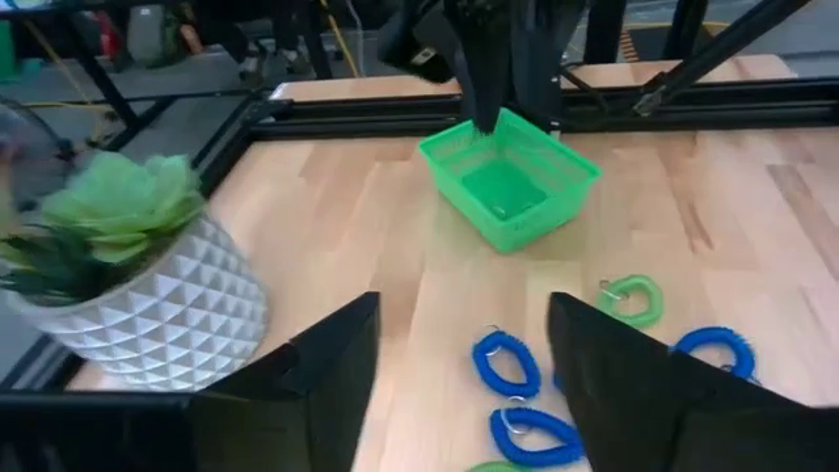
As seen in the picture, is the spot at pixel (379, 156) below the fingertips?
No

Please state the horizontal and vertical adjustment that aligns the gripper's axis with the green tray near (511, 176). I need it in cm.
Right by 8.6 centimeters, down by 3.8 centimeters

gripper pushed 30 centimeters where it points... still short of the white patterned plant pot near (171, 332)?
No

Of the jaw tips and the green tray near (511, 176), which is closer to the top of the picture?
The green tray near (511, 176)

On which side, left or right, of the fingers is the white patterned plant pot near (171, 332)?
Left

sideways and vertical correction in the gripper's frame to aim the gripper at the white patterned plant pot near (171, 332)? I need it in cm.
Left by 18.4 centimeters, down by 10.3 centimeters

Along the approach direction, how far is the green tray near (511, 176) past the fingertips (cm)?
36.6 centimeters

